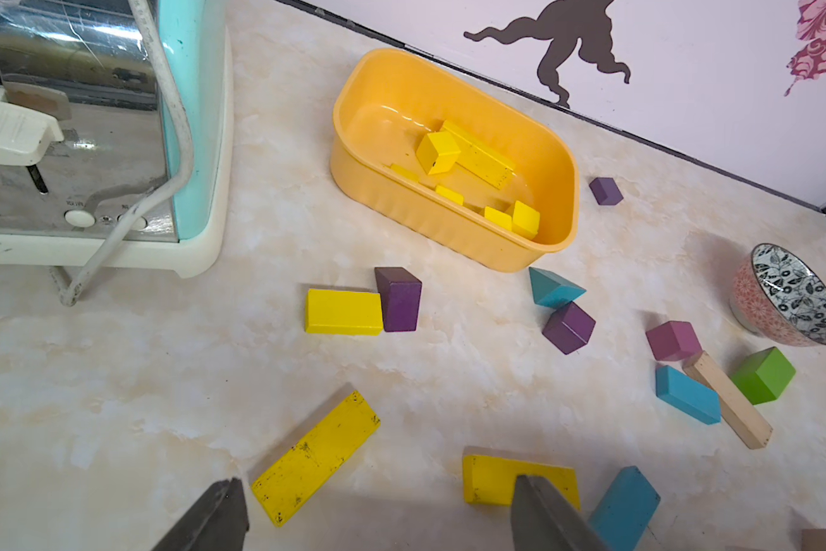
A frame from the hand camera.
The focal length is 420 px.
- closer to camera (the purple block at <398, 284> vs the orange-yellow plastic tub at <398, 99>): purple block
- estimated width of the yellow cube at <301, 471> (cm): 2.9
